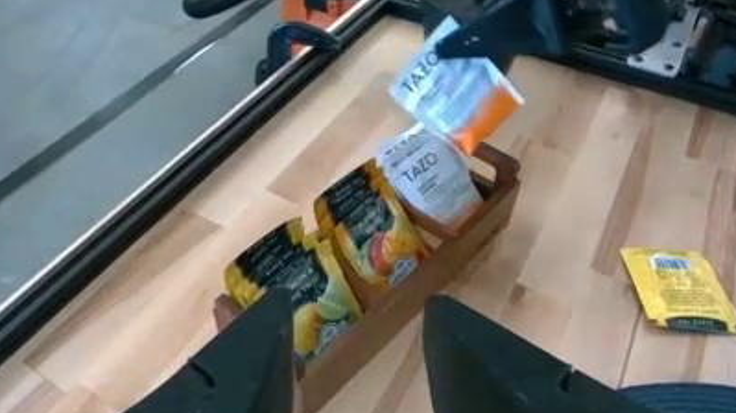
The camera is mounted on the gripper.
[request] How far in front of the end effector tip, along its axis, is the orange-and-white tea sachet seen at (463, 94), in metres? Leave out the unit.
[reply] 0.313
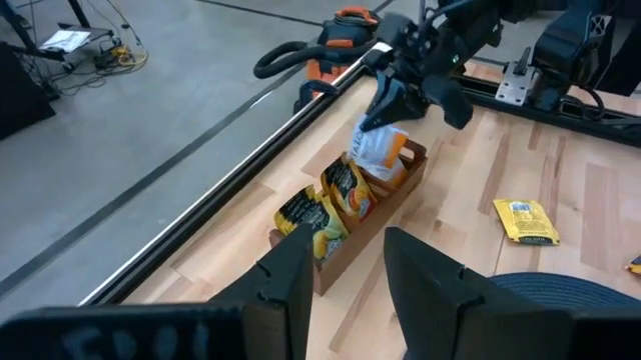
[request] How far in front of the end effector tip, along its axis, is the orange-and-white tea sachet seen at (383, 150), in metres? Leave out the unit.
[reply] 0.331
